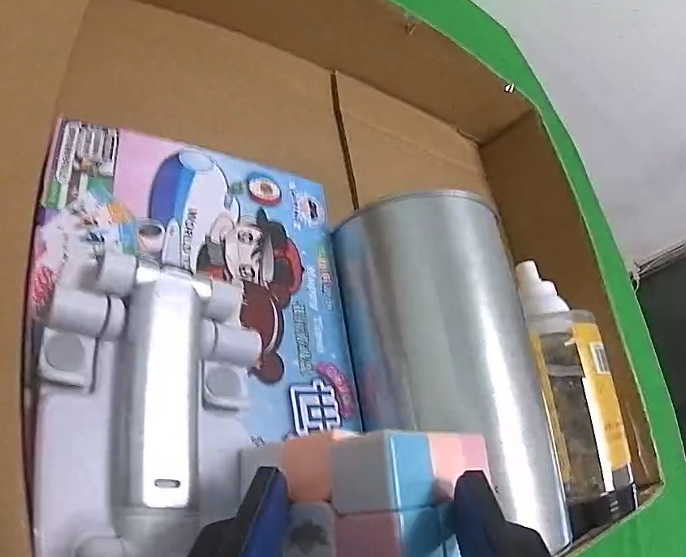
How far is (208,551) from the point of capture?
8.0cm

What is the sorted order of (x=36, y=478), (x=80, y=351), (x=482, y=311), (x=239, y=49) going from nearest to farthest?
(x=36, y=478), (x=80, y=351), (x=482, y=311), (x=239, y=49)

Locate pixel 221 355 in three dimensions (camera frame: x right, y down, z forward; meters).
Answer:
(-0.037, 0.023, 0.148)

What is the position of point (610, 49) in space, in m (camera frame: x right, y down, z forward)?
(0.621, -0.573, 0.979)

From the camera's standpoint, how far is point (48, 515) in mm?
93

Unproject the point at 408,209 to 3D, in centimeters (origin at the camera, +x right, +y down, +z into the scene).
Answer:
(2.7, -2.9, 20.9)

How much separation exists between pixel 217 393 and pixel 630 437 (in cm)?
30.5

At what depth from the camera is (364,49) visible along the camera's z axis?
34.9 centimetres

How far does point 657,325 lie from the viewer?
6.959 feet

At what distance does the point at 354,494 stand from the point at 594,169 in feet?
5.287

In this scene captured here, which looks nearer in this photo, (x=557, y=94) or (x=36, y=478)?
(x=36, y=478)

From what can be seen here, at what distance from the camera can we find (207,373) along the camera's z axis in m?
0.145

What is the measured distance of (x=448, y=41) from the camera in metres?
0.349

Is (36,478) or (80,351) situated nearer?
(36,478)

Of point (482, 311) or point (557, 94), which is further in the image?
point (557, 94)

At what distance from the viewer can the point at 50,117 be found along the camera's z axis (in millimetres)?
127

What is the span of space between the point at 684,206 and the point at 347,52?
6.351 feet

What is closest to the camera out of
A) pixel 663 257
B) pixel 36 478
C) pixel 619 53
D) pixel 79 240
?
pixel 36 478

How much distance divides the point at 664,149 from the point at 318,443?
5.509 ft

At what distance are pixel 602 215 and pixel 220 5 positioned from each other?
26.58 inches

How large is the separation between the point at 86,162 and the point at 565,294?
1.150 feet

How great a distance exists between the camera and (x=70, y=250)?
5.60 inches

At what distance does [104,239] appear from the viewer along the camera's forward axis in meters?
0.152
